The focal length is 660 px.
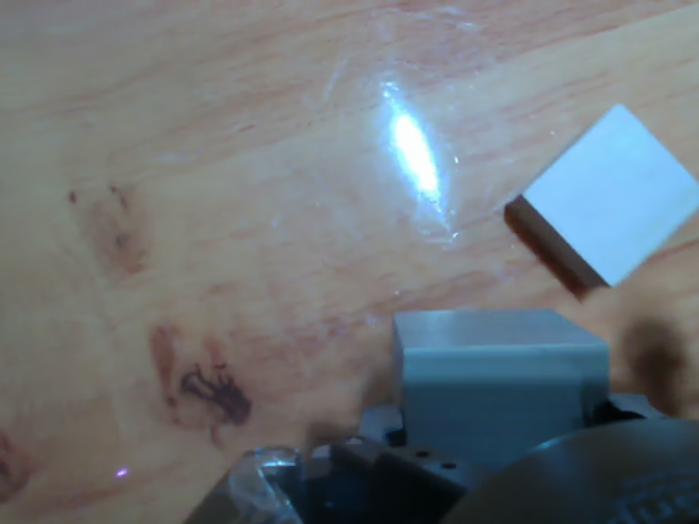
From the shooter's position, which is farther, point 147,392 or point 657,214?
point 147,392

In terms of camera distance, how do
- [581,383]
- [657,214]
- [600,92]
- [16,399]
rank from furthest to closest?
1. [16,399]
2. [600,92]
3. [657,214]
4. [581,383]

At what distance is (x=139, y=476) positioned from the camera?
304 mm

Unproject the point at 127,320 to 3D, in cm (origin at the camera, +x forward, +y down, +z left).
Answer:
(30.6, 2.7, 10.1)

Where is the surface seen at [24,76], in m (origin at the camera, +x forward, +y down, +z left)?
(0.311, -0.085, 0.148)

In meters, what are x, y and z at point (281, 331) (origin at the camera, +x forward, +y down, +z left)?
(0.300, 0.031, 0.031)

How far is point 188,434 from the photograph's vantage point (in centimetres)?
30.3

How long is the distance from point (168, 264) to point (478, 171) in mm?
147

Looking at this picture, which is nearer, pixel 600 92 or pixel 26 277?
pixel 600 92

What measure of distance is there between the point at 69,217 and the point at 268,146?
0.10m

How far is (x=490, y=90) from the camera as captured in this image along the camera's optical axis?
0.963 ft

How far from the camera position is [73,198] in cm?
30.8

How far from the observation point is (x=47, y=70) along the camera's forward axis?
31.0cm

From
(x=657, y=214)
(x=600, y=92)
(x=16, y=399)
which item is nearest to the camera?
(x=657, y=214)

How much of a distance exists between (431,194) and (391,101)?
0.05 meters

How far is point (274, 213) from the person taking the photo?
0.988 ft

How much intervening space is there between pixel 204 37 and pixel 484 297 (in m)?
0.17

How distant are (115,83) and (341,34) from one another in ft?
0.34

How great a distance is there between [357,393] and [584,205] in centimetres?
12.8

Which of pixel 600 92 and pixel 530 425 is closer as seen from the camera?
pixel 530 425

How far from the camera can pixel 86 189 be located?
0.31m

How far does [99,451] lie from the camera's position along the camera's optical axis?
306mm

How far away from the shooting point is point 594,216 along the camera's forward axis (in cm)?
24.3
